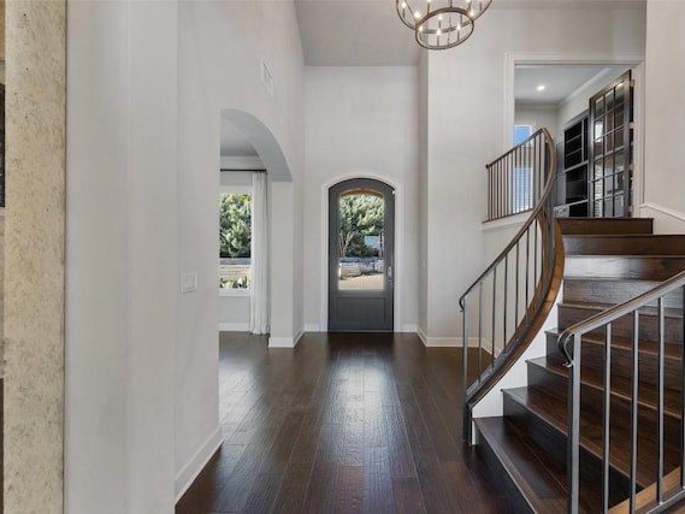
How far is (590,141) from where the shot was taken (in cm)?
574

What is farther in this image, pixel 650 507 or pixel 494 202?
pixel 494 202

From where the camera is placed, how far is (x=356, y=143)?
610cm

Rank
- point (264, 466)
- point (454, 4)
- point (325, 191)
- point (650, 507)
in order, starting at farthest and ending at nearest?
1. point (325, 191)
2. point (454, 4)
3. point (264, 466)
4. point (650, 507)

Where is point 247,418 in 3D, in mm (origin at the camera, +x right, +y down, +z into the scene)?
(-762, 1305, 2970)

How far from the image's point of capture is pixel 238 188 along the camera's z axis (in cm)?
636

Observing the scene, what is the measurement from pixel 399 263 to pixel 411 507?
14.3ft

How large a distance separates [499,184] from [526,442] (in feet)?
11.7

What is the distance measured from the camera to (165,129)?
5.08 ft

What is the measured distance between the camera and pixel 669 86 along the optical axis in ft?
10.5

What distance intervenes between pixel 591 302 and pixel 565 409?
3.30 ft

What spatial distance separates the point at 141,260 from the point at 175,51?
92cm

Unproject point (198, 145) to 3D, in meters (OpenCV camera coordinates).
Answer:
(-0.88, -0.68, 2.25)

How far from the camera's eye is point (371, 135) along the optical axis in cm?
608

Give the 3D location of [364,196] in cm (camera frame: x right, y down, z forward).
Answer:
(38, -102, 615)

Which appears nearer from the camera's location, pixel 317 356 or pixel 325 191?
pixel 317 356

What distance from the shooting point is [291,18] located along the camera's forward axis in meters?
4.99

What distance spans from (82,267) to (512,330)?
4.04 meters

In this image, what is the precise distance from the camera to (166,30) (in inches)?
60.5

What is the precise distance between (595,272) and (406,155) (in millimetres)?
3739

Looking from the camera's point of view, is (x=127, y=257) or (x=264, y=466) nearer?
(x=127, y=257)

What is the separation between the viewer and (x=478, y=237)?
5.21 m

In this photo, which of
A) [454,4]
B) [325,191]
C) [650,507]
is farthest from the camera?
[325,191]
